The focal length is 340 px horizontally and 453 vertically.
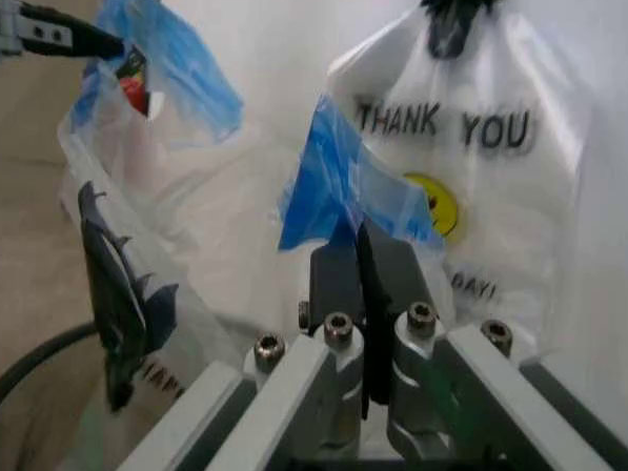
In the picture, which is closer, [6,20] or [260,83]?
[6,20]

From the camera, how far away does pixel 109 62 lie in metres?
0.267

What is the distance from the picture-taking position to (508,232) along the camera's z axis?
1.218 ft

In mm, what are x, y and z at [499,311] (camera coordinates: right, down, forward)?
(204, 63, 372)

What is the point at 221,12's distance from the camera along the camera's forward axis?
0.739 metres

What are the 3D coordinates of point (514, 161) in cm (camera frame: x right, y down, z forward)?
(22.1, -6.1, 36.9)

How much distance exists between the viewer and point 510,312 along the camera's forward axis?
364mm

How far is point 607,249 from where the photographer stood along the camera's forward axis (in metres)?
0.367

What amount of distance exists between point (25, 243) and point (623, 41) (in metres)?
1.389

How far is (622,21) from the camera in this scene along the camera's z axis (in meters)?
0.357

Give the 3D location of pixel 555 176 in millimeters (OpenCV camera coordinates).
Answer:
(242, -44, 334)

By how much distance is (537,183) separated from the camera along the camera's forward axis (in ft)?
1.142

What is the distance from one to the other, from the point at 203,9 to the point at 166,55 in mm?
572

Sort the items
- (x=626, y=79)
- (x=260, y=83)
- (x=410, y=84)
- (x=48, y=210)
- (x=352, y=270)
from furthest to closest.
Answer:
1. (x=48, y=210)
2. (x=260, y=83)
3. (x=410, y=84)
4. (x=626, y=79)
5. (x=352, y=270)

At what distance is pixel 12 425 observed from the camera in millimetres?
519

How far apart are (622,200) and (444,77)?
21.9cm

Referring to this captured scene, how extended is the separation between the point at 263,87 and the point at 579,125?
1.686 ft

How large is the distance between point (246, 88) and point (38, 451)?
56.5 centimetres

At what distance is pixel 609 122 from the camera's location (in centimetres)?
36.4

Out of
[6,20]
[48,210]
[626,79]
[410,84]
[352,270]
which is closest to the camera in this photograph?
[352,270]

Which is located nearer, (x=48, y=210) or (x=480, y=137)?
(x=480, y=137)

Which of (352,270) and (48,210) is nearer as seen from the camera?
(352,270)

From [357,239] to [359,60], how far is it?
15.73 inches
